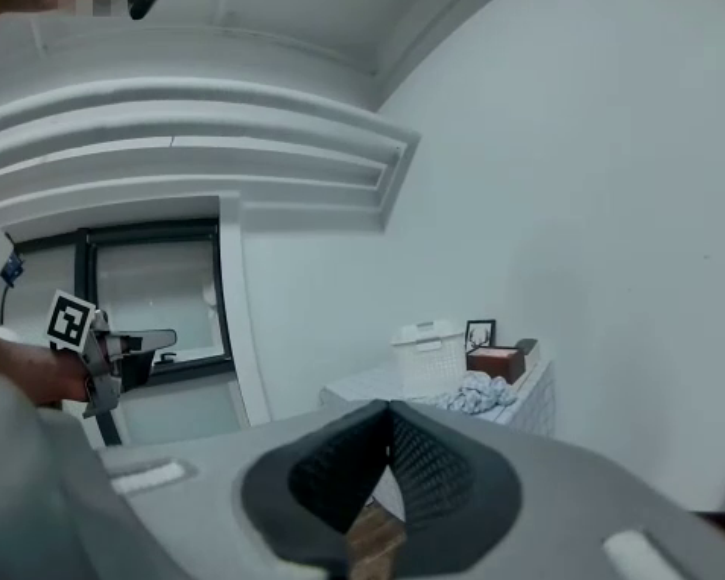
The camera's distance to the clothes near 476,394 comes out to 580 millimeters.
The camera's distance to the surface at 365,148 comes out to 1286 millimeters.
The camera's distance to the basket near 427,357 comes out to 740 millimeters.
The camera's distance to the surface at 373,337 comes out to 1513 millimeters.
